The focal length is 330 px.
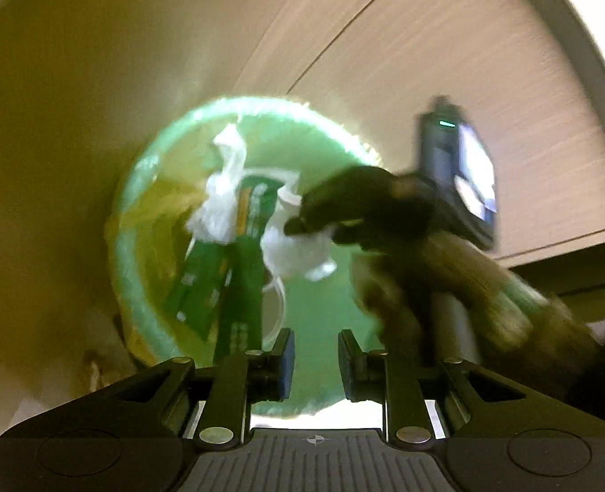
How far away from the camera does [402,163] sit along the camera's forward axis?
36.3 cm

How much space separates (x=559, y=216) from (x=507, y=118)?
0.425ft

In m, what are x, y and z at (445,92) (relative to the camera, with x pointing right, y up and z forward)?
(0.133, 0.145, 0.268)

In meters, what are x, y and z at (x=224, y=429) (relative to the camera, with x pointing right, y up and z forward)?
(-0.017, -0.038, 0.061)

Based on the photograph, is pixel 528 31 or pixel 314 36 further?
pixel 314 36

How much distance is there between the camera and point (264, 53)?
0.27m

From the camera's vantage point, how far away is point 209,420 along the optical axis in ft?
0.21

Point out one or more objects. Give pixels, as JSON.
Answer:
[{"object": "green-lined bin", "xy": [144, 213]}]

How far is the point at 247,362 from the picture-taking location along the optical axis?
0.306 feet

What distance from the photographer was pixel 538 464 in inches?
1.54

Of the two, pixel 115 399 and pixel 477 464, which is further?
pixel 115 399

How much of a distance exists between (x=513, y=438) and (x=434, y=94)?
0.997 feet

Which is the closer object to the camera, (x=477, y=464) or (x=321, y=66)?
(x=477, y=464)

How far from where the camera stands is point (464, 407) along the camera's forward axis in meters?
0.06

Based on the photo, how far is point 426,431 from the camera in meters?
0.06

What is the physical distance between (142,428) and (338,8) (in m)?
0.32

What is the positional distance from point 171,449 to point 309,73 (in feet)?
1.15

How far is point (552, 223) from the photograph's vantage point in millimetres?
295
